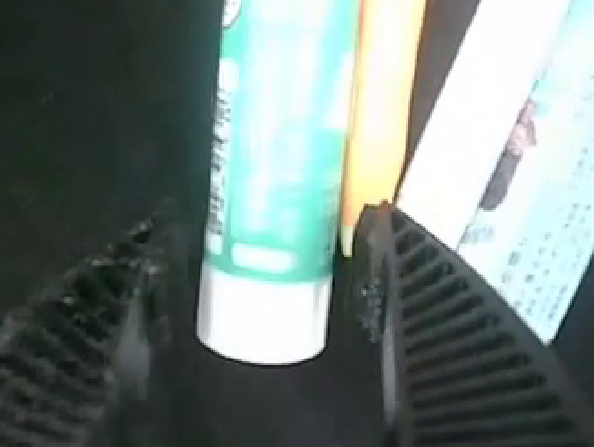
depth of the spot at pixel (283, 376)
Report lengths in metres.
0.149 metres

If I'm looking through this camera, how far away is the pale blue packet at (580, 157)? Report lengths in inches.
4.9 inches

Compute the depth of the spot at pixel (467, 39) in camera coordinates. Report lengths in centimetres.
12.3 centimetres

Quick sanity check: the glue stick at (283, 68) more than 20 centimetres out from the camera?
No

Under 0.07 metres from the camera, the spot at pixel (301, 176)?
No

